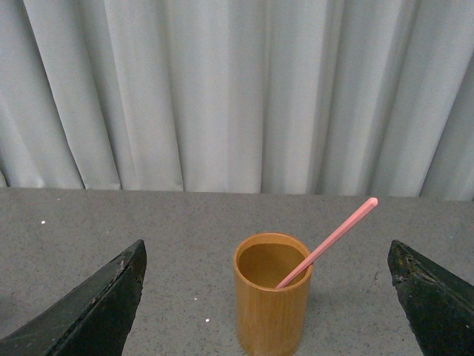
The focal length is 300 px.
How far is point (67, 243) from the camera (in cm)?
50.8
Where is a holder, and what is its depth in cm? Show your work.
Location: (272, 294)
Opposite edges: (235, 294), (308, 294)
Span in pixels = 308 − 235 = 73 px
Physical span ≈ 7.4 cm
Depth = focal length × physical span / span in pixels = 300 × 7.4 / 73 = 30.4 cm
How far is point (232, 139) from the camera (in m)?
0.581
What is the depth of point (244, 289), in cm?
29.1
